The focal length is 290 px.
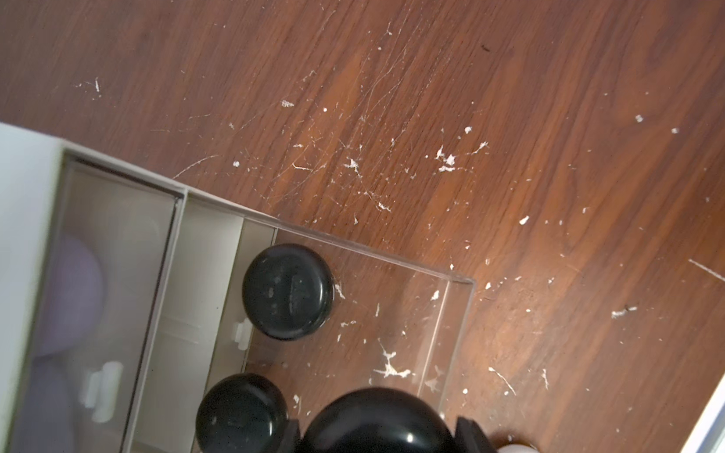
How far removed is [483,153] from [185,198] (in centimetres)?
19.0

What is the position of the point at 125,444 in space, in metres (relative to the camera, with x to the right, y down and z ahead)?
(-0.103, 0.089, 0.125)

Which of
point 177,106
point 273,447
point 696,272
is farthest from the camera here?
point 177,106

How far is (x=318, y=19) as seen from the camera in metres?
0.245

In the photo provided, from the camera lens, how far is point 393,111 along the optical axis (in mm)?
229

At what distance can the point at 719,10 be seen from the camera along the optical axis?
0.206 metres

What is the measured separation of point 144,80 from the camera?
25.8 cm

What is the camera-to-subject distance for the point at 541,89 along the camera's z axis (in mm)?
216

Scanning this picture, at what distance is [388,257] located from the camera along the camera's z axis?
0.714 feet

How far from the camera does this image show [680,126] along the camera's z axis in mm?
201

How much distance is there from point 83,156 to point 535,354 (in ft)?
0.831

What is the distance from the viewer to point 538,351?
19.7 cm

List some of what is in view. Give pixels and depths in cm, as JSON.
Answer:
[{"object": "black case", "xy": [373, 433], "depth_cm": 7.6}]

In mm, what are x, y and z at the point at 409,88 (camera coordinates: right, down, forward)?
(36, -95, 229)

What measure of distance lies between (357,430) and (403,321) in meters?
0.139

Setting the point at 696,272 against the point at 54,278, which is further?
the point at 696,272

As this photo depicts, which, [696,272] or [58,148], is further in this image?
[696,272]

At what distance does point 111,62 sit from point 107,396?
264mm
